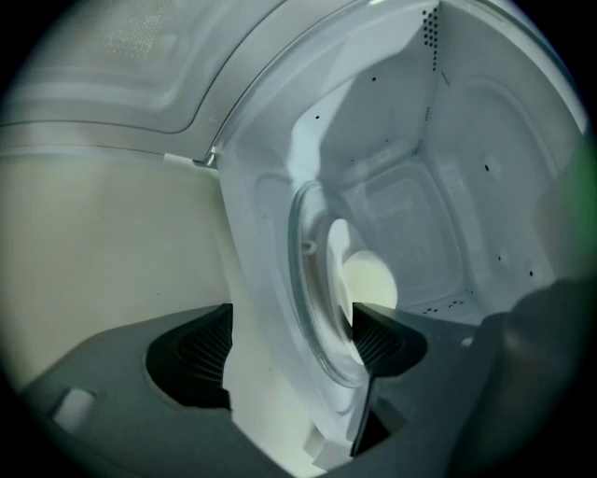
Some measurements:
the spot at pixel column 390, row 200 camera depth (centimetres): 24.6
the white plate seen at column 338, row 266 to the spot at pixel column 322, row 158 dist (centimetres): 13.8
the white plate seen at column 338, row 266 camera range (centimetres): 11.8
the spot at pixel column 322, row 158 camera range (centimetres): 16.8
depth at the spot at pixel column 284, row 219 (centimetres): 10.2
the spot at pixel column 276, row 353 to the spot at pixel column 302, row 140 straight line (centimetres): 19.0
